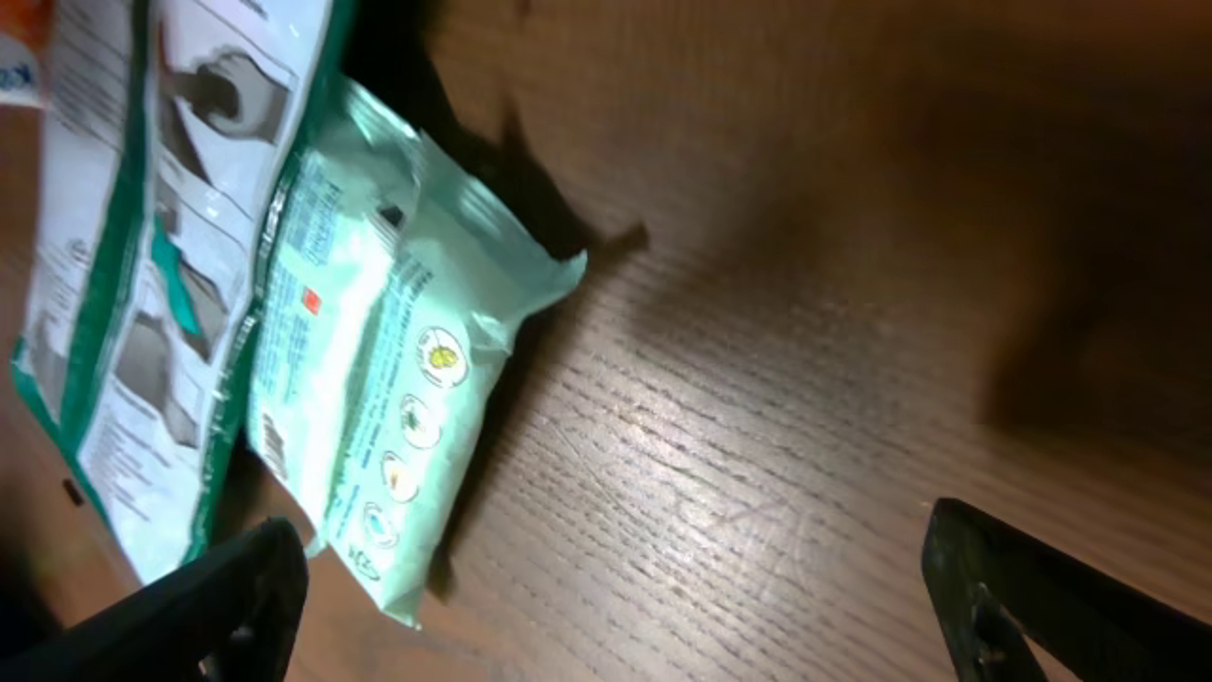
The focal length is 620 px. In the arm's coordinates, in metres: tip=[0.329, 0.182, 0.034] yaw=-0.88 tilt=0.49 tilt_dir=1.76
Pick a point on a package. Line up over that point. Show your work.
Package: pixel (413, 275)
Spot straight below the gripper: (691, 458)
Error right in the picture ~ -0.050 m
Error up in the picture ~ 0.041 m
Picture right, in the arm's axes = (cos(yaw), sin(yaw)) = (cos(-0.88), sin(-0.88)) = (0.637, -0.771)
Picture up, in the arm's axes = (-sin(yaw), cos(yaw)) = (0.771, 0.637)
Move = error right * picture right + error up * picture up = -0.050 * (0.637, -0.771) + 0.041 * (0.771, 0.637) = (0.000, 0.065) m
Goal = tip + move = (0.329, 0.182) + (0.000, 0.065) = (0.329, 0.247) m
Length of the move = sqrt(0.000**2 + 0.065**2) = 0.065 m
Lined up before moving (within 0.02 m)? 0.065 >= 0.02, so no
